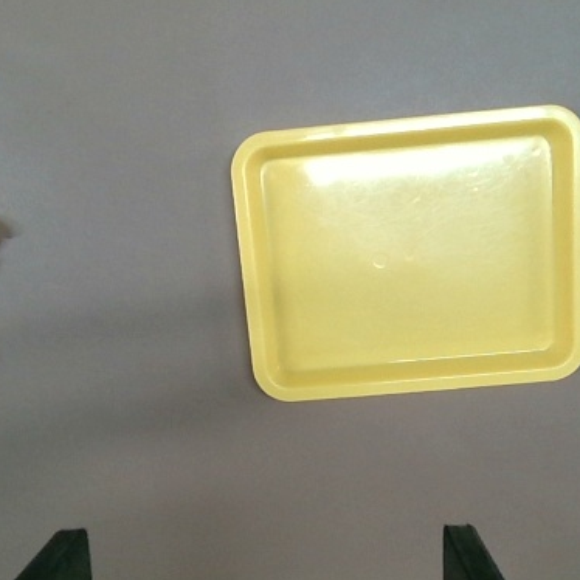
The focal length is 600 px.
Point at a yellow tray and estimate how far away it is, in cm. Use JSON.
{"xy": [414, 377], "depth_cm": 60.3}
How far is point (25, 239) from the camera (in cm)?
61.4
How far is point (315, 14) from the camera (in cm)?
56.1
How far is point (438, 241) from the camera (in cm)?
59.6
